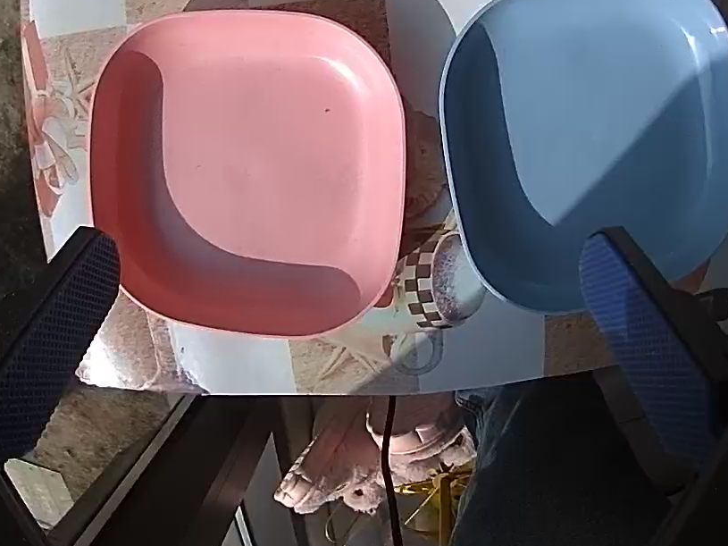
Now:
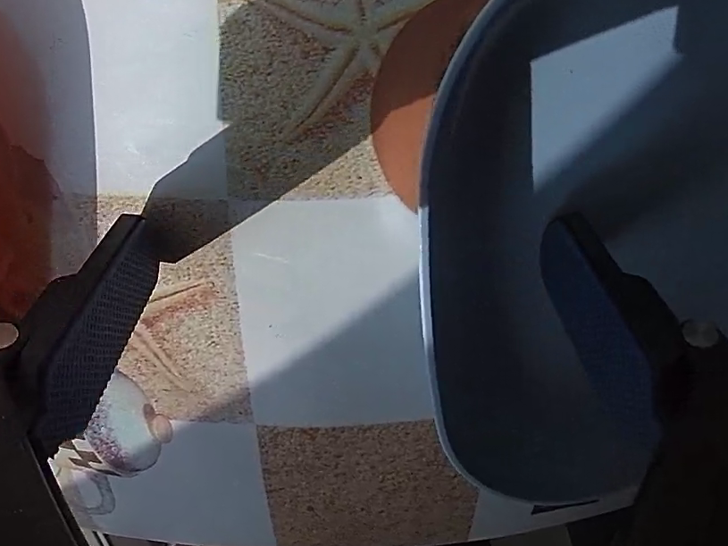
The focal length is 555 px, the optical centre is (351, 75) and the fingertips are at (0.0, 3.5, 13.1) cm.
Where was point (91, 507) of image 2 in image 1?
[421, 366]
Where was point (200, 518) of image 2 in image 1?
[496, 356]
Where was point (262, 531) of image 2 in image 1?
[537, 357]
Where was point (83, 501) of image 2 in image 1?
[416, 362]
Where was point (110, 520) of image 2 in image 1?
[431, 376]
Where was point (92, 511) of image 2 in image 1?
[420, 371]
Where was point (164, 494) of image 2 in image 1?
[480, 338]
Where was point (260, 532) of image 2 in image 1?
[535, 359]
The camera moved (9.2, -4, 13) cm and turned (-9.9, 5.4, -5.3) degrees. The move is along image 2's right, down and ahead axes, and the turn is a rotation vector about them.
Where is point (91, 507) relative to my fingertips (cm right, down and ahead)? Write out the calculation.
Same point in image 1: (421, 366)
Lens distortion: too large to triangulate
Depth: about 13.6 cm
Right of the camera: about -9.3 cm
Down from the camera: about 15.4 cm
From the fingertips = (right, down, depth) - fingertips = (-9.3, 15.4, 13.6) - (0.0, 3.5, 13.1) = (-9.3, 11.9, 0.5) cm
If I closed now, would that point be between the fingertips? no
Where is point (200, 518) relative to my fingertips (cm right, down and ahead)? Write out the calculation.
Same point in image 1: (496, 356)
Lens distortion: too large to triangulate
Depth: about 13.7 cm
Right of the camera: about -5.1 cm
Down from the camera: about 14.9 cm
From the fingertips = (right, down, depth) - fingertips = (-5.1, 14.9, 13.7) - (0.0, 3.5, 13.1) = (-5.1, 11.4, 0.6) cm
If I closed now, would that point be between the fingertips? no
